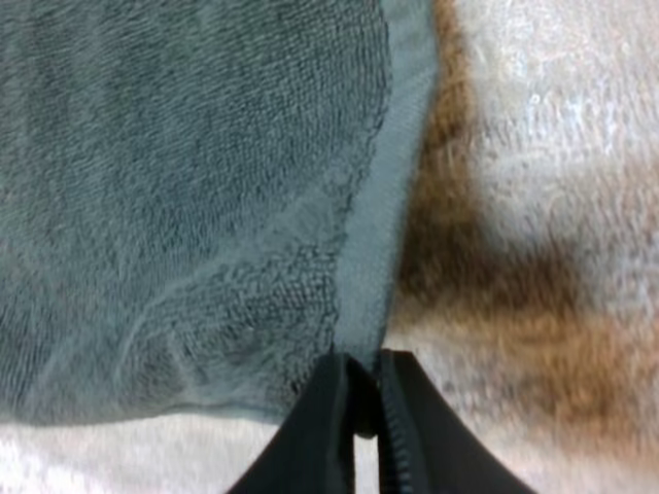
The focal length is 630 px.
depth to the surface at (239, 368) ... 5.6 in
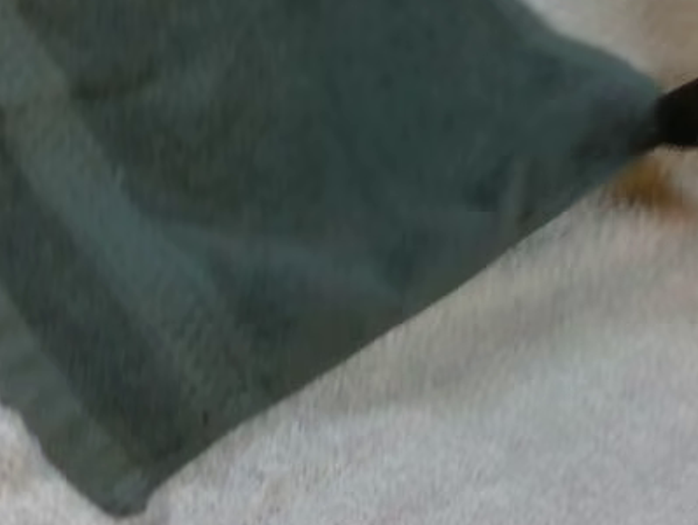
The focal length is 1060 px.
depth to the surface at (93, 135) ... 14.7 in
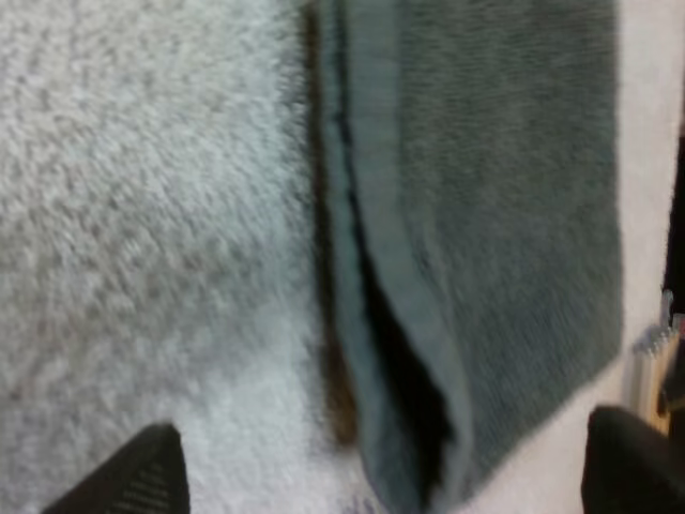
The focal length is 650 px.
depth to the surface at (70, 110) ... 4.5 in
